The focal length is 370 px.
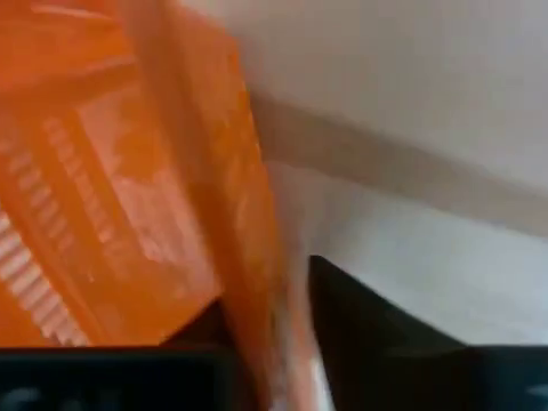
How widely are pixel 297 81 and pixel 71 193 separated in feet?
0.30

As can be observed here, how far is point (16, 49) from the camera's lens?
11.0 cm

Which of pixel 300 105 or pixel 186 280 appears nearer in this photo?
pixel 300 105

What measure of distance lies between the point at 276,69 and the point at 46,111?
8.0 centimetres

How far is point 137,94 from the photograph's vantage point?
0.359 ft

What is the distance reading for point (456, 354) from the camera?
4.0 cm

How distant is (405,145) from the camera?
0.10 meters

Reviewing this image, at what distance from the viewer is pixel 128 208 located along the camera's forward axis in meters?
0.13

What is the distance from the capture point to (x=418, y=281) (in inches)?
4.73

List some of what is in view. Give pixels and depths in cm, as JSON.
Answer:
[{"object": "basket", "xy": [130, 263], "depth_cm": 14.2}]

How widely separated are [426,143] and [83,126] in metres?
0.10

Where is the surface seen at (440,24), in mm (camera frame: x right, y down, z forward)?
(35, -39, 81)

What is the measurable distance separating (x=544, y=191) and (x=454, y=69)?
4.0 centimetres

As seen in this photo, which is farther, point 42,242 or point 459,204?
point 42,242

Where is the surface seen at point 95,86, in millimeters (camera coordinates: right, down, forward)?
(-55, -37, 110)

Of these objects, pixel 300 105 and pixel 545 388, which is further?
pixel 300 105

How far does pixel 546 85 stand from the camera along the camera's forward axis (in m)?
0.08

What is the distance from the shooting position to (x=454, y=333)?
0.425ft
